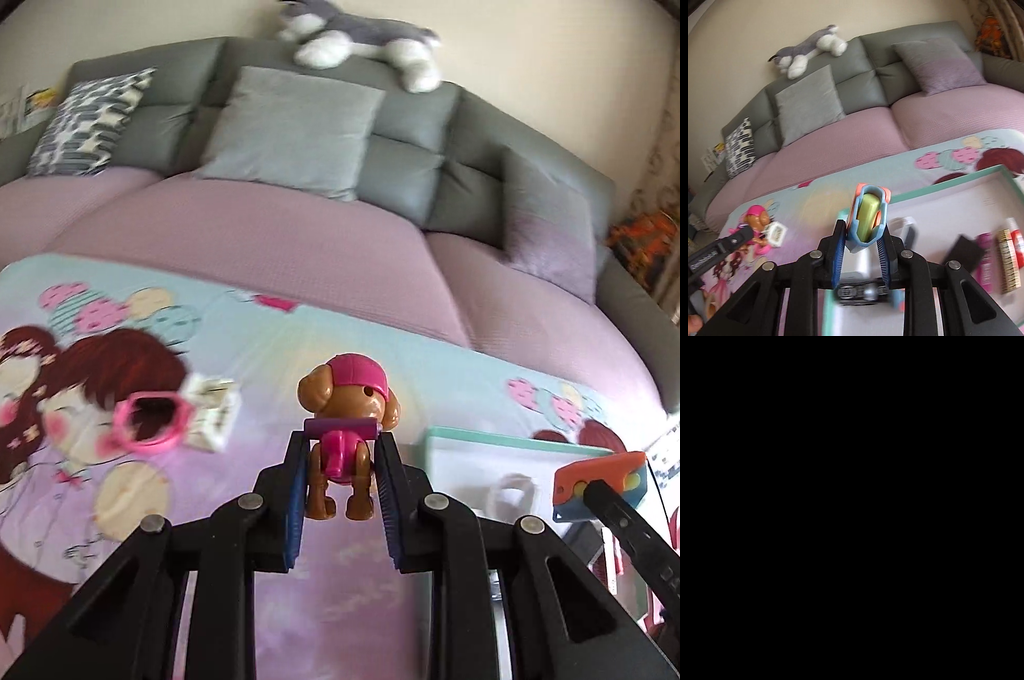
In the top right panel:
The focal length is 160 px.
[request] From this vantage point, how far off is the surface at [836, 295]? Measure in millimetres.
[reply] 157 millimetres
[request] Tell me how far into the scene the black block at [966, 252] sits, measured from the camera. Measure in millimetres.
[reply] 123 millimetres
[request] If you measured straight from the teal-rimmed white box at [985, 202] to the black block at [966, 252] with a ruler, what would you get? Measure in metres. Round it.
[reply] 0.10 metres
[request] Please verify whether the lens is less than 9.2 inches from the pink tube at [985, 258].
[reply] yes
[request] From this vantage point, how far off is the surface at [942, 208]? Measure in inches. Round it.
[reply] 8 inches
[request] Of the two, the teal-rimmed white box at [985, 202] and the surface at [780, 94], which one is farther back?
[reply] the surface at [780, 94]
